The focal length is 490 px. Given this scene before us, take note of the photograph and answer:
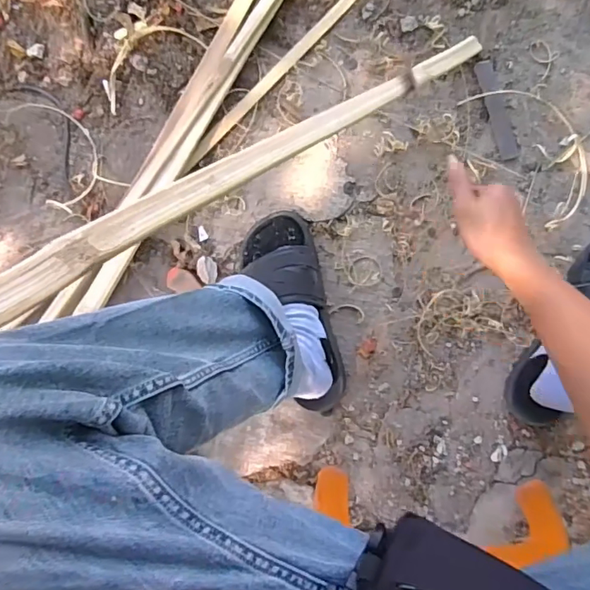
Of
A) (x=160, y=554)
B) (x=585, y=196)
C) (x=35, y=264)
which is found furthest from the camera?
(x=585, y=196)

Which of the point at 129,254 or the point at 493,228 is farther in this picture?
the point at 129,254

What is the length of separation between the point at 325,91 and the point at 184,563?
24.30 inches

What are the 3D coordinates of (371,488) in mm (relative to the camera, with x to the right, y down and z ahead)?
(116, 271, 709)

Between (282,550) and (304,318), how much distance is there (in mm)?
316

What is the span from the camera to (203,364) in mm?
461

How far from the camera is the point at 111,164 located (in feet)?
2.548

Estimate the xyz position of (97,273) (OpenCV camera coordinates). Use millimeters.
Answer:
(-269, -35, 733)

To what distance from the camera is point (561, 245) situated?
2.155 feet

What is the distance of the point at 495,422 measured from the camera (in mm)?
681

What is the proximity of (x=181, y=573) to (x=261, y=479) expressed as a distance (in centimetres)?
41.9

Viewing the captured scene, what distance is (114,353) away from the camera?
394mm

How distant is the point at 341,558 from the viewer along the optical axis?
0.395 metres

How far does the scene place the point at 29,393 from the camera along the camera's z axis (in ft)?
1.039

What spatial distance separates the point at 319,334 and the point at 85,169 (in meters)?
0.445

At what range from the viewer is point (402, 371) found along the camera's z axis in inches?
27.67

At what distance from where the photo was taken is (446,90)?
68.2 centimetres

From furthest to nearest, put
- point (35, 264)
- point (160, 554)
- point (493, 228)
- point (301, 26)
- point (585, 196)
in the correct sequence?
point (301, 26) > point (585, 196) > point (493, 228) > point (160, 554) > point (35, 264)

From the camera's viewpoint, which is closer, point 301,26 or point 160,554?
point 160,554

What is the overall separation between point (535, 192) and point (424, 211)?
0.163 metres

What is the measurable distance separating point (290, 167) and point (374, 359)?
0.309 meters

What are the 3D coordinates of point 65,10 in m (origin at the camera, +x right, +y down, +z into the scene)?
(-0.344, -0.440, 0.774)

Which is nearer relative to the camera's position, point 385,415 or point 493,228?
point 493,228
